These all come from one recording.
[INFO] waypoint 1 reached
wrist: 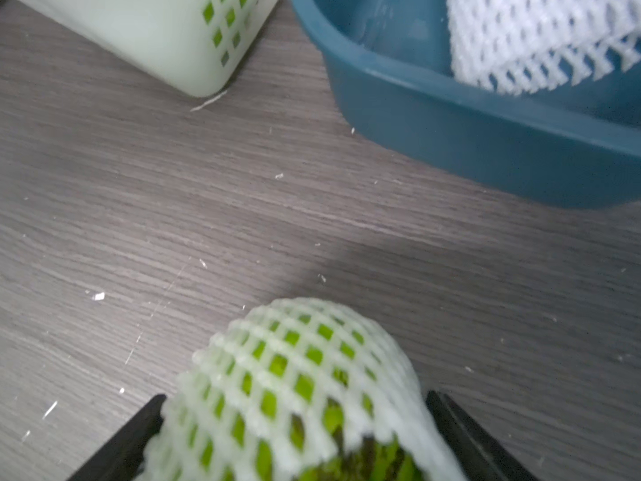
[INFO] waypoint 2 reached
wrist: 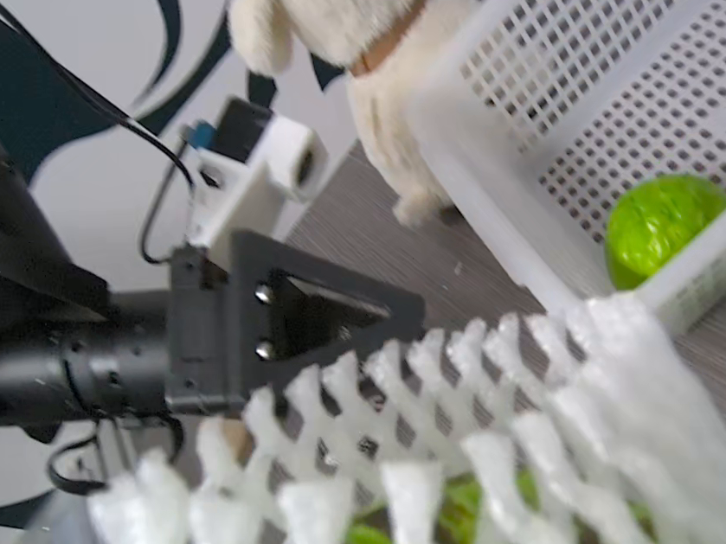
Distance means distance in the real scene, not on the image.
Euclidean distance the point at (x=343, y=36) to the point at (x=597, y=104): 184 millimetres.
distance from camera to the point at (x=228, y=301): 245 millimetres.
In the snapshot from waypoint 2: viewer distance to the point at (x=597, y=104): 420 millimetres.
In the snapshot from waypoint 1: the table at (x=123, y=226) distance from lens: 159 millimetres.
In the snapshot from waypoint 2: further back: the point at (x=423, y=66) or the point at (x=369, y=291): The point at (x=423, y=66).
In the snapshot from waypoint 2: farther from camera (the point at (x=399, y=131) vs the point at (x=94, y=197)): The point at (x=94, y=197).
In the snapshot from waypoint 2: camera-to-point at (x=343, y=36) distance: 433 millimetres.
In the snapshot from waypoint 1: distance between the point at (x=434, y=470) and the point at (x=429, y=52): 153 millimetres.
